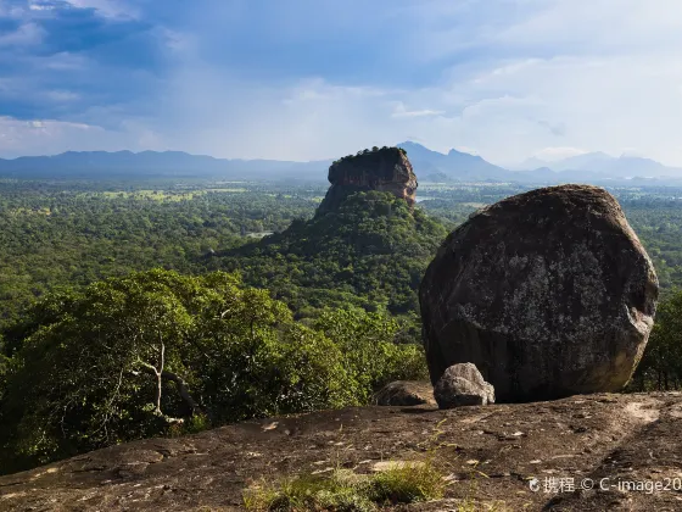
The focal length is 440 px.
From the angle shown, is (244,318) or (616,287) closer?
(616,287)

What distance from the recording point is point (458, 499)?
209 inches

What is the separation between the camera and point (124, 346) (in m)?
12.9

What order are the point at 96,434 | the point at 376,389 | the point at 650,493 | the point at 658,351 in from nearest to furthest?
1. the point at 650,493
2. the point at 96,434
3. the point at 658,351
4. the point at 376,389

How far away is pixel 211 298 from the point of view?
1492 centimetres

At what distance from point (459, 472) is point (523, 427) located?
206cm

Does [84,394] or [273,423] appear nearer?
[273,423]

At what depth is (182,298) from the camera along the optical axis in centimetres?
1568

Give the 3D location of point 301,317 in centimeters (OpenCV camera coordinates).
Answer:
(-529, 825, 5932)

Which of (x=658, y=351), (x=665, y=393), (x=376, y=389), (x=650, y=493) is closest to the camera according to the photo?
(x=650, y=493)

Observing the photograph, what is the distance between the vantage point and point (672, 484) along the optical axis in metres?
5.10

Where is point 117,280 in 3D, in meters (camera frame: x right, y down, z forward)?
(-7.09, 0.80, 14.09)

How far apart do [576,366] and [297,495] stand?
8455 millimetres

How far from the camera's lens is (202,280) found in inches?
681

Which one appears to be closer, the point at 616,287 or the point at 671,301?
the point at 616,287

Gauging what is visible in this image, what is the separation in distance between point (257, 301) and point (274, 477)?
29.5 ft

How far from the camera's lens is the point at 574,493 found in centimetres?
524

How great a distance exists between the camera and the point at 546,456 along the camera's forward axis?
646 centimetres

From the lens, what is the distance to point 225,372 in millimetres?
14565

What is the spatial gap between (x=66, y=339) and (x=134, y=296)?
2210 millimetres

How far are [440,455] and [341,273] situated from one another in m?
70.2

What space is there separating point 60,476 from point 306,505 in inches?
200

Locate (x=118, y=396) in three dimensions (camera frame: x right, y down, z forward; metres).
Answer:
(-6.36, 4.03, 12.71)
